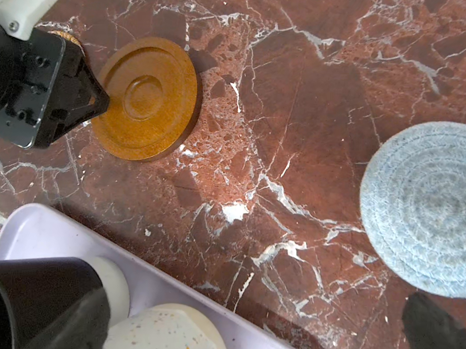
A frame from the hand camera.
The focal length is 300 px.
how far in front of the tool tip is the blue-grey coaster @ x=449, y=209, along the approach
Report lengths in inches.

3.7 in

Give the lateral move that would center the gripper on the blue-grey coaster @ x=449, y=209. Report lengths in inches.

right 5.2 in

